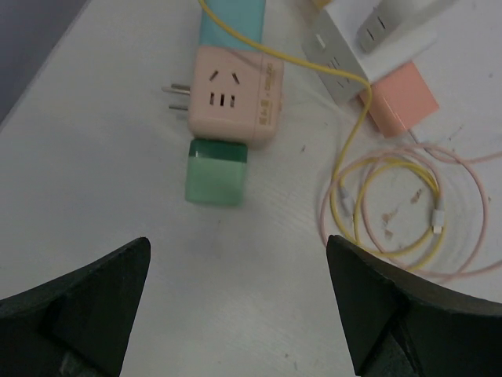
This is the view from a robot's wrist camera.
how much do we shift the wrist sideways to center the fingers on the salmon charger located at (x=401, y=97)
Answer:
Right: 11.6 centimetres.
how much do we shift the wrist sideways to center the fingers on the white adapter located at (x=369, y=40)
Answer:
Right: 7.5 centimetres.
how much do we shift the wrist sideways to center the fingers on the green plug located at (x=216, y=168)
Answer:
Left: 1.9 centimetres.
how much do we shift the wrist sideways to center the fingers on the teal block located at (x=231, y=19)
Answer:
Left: 0.7 centimetres.
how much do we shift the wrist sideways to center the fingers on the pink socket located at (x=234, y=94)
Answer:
Left: 0.5 centimetres.
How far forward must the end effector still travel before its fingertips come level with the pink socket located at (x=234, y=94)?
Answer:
Roughly 9.1 centimetres.
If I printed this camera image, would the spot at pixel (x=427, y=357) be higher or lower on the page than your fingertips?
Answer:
Lower.
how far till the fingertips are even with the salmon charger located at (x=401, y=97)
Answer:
Roughly 11.7 centimetres.
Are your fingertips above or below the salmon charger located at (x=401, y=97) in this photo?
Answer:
Below.
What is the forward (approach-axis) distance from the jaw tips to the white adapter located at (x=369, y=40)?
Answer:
Roughly 10.2 centimetres.
